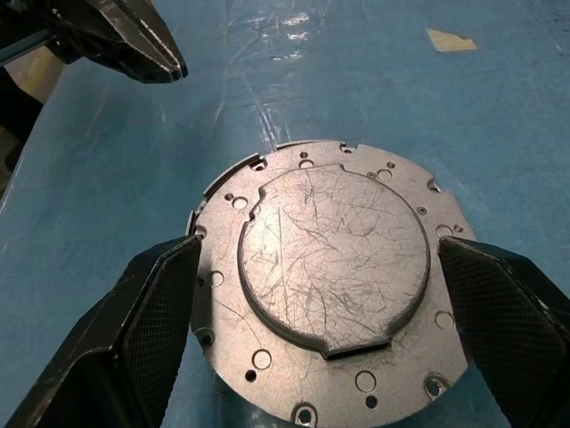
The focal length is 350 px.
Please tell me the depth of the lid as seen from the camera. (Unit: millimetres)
Approx. 95 mm

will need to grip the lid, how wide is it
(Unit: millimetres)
Approx. 53 mm

